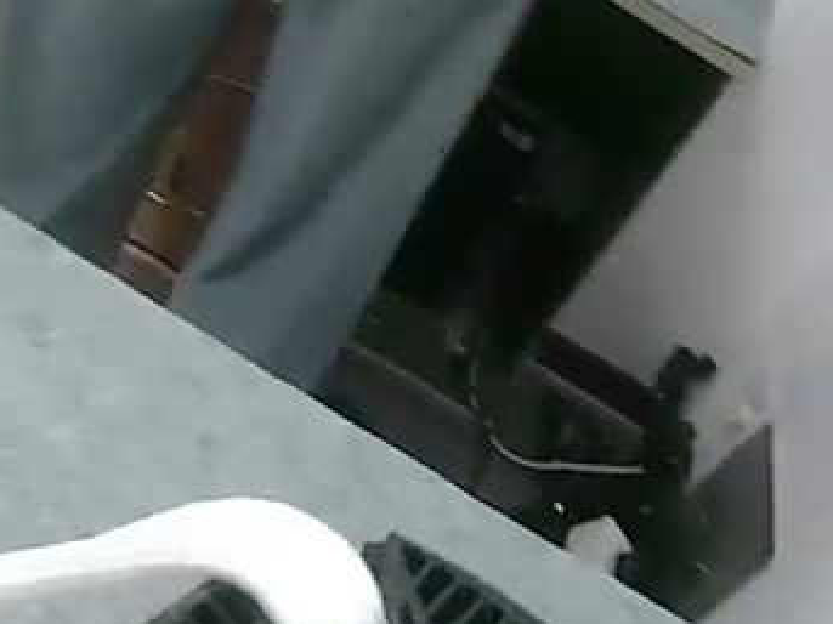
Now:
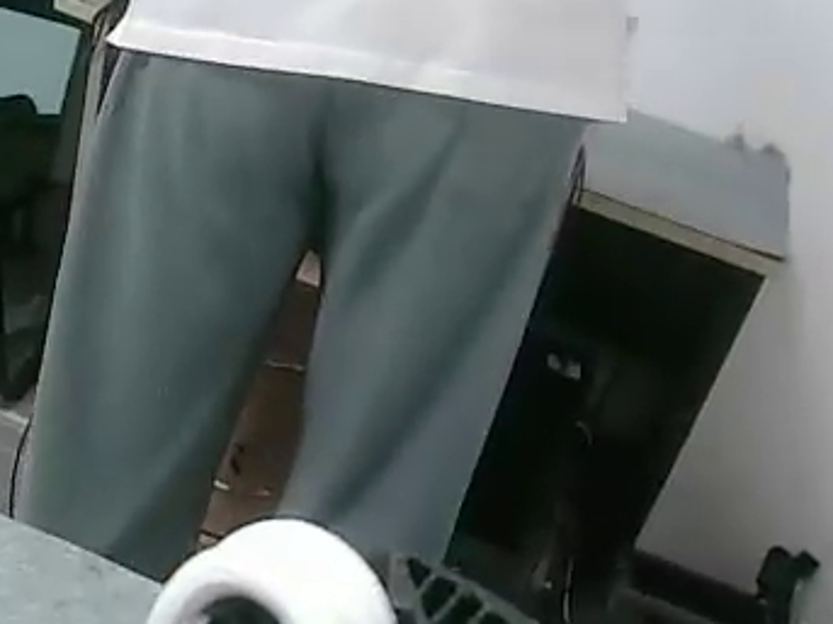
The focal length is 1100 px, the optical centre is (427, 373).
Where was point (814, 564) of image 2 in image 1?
[713, 368]
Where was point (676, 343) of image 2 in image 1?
[629, 131]
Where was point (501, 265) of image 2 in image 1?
[476, 12]
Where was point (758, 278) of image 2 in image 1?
[725, 77]
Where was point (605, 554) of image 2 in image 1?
[519, 328]
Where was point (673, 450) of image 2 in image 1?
[605, 238]
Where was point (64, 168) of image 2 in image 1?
out of view
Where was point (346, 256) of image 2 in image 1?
out of view
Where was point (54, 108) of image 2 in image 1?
out of view
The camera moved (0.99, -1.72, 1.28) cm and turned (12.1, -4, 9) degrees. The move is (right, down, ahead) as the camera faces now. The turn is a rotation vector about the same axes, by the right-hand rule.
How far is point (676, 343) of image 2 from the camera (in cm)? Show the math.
Same point in image 1: (629, 131)
Lens distortion: small
With the camera's turn undone = (629, 131) rotated by (-12.1, 4, -9) degrees = (681, 331)
Parallax in y = 331 - 343 = -12 px
Pixels from centre = 331 - 373 = -42 px
Depth = (focal length * move down - pixels from centre * move ahead) / parallax = (1100 * (-1.72) - (-42) * 1.28) / (-12) = (-1892 - (-53.76)) / (-12) = -1838.24 / (-12) = 153.2 cm
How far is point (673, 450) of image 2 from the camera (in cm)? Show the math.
Same point in image 1: (605, 238)
Lens distortion: small
With the camera's turn undone = (605, 238) rotated by (-12.1, 4, -9) degrees = (678, 438)
Parallax in y = 438 - 450 = -12 px
Pixels from centre = 438 - 373 = 65 px
Depth = (focal length * move down - pixels from centre * move ahead) / parallax = (1100 * (-1.72) - 65 * 1.28) / (-12) = (-1892 - 83.2) / (-12) = -1975.2 / (-12) = 164.6 cm
